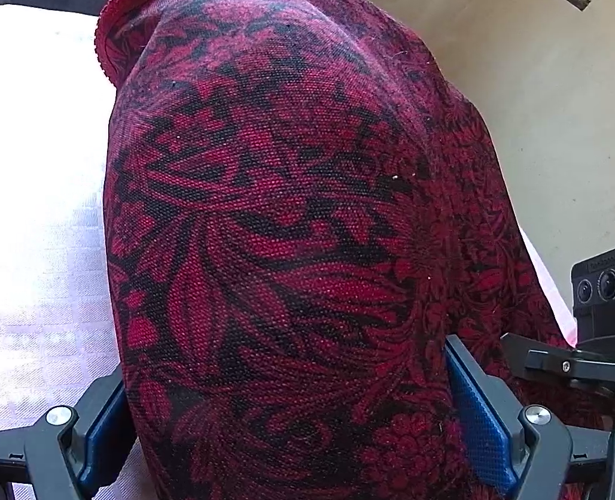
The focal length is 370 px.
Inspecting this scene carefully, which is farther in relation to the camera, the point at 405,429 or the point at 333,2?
the point at 333,2

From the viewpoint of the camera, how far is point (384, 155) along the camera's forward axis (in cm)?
9.1

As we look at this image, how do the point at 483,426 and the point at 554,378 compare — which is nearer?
the point at 483,426

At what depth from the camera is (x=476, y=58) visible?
1216mm

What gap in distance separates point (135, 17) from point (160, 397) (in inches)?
5.39

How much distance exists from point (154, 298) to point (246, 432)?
36 mm

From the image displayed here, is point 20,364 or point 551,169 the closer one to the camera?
point 20,364

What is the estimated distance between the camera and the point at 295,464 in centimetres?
7.2

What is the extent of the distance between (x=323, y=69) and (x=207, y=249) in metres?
0.06

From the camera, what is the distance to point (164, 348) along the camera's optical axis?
75mm

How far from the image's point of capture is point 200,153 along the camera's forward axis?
0.08 metres

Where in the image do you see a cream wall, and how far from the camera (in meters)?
[593, 101], 0.924 meters

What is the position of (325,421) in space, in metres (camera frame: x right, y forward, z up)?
(0.004, 0.075, -0.038)

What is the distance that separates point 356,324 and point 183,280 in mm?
39

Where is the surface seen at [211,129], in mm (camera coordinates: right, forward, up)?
(-23, 81, 28)

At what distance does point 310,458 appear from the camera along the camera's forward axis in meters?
0.07

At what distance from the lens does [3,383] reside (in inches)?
3.08

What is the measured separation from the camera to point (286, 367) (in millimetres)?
74
